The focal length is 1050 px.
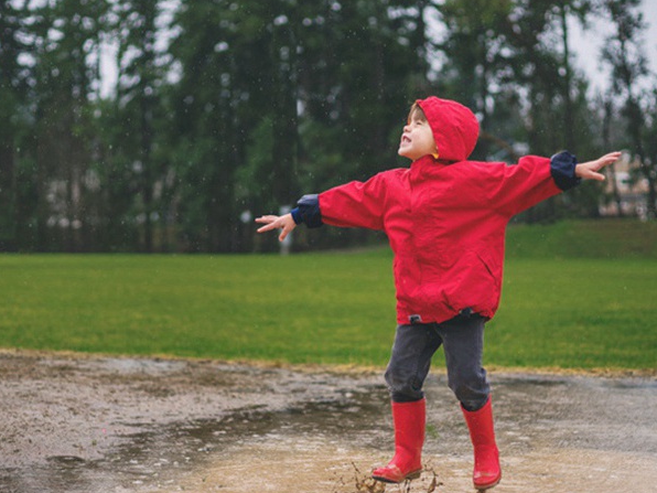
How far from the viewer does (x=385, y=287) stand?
22.9m

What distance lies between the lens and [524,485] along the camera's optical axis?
487 cm

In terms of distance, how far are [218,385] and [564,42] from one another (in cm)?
4478

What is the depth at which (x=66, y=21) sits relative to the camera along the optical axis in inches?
2014

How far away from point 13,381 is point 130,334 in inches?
191

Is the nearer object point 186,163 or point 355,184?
point 355,184

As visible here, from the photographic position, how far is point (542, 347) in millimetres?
11740

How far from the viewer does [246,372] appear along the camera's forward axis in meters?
9.27

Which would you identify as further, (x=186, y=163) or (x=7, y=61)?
(x=186, y=163)

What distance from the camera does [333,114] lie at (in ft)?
189

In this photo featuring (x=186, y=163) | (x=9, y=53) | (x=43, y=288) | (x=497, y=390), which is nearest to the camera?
(x=497, y=390)

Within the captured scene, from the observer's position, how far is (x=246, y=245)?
177 feet

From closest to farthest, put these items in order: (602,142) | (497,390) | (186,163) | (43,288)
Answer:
(497,390)
(43,288)
(186,163)
(602,142)

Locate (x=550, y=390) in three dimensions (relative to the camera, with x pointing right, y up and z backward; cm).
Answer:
(173, -112, -817)

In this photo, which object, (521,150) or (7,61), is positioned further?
(521,150)

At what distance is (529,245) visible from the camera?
4200 centimetres

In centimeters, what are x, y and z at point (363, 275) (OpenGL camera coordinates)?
(93, -77, -2812)

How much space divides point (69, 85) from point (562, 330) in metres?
43.4

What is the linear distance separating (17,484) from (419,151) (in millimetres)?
2399

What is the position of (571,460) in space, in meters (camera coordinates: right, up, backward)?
(1.26, -1.11, -5.47)

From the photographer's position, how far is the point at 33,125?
51388 millimetres

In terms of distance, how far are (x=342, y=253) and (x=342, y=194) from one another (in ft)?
137

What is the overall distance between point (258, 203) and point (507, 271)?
2669 centimetres
